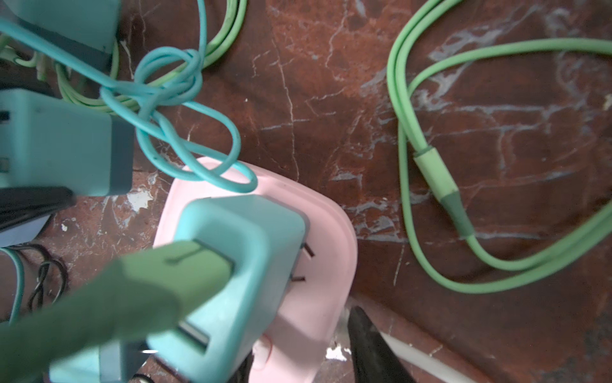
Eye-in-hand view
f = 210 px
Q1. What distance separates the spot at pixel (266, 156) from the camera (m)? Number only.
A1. 0.127

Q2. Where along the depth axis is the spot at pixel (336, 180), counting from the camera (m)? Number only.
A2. 0.118

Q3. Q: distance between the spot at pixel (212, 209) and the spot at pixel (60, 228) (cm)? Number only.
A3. 20.8

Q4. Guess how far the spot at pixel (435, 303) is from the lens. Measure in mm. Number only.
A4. 109

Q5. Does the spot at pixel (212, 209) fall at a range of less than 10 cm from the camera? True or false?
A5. True.

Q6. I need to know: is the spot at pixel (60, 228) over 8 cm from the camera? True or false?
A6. True.

